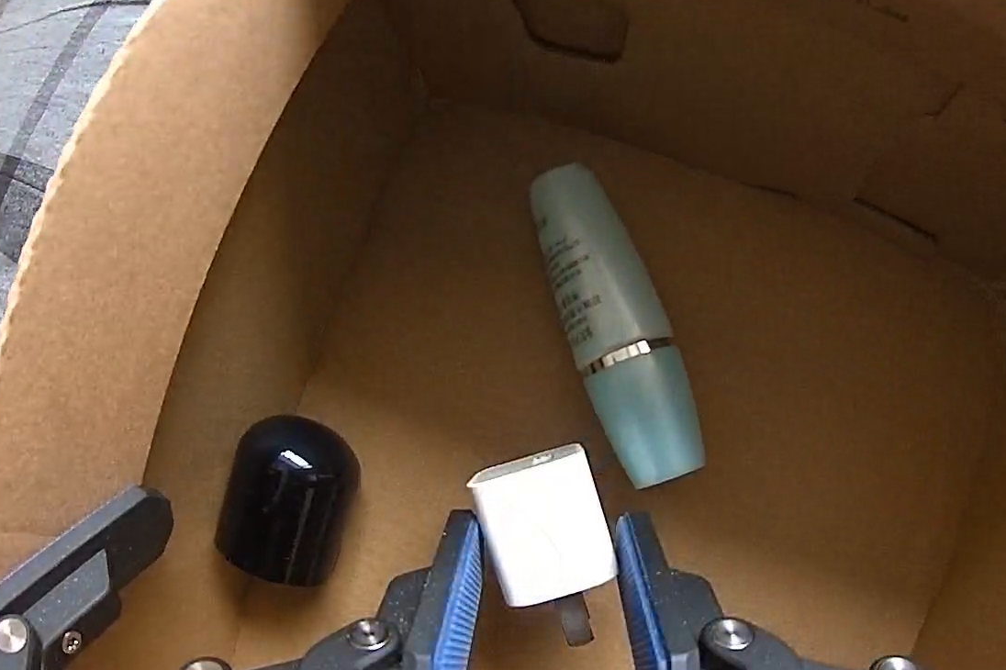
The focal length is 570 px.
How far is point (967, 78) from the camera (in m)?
0.078
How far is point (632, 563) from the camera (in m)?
0.102
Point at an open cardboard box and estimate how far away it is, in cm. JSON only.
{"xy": [130, 130], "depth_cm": 7.1}
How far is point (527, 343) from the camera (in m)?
0.157
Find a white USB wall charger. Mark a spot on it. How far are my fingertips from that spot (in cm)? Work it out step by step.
Where the fingertips would meet: at (556, 538), depth ≈ 12.9 cm
White USB wall charger: at (543, 536), depth ≈ 10.9 cm
Forward = object depth - fingertip depth = 10.9 - 12.9 = -2.0 cm
Right of the fingertips ≈ -0.3 cm
Down from the fingertips ≈ -0.6 cm
Straight-line distance = sqrt(forward^2 + right^2 + down^2) = sqrt((-2.0)^2 + (-0.3)^2 + (-0.6)^2) = 2.1 cm
